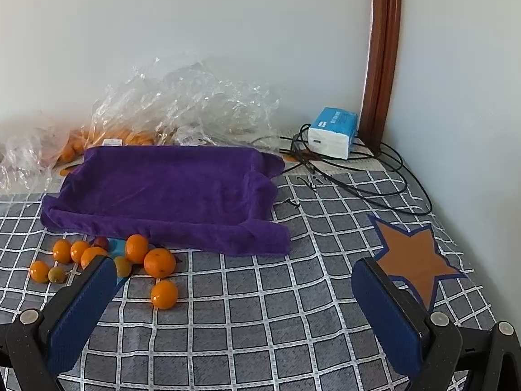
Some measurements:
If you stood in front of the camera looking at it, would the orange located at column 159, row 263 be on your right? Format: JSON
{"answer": "yes"}

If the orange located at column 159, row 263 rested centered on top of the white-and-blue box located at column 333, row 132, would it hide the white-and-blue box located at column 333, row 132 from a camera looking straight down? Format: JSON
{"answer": "no"}

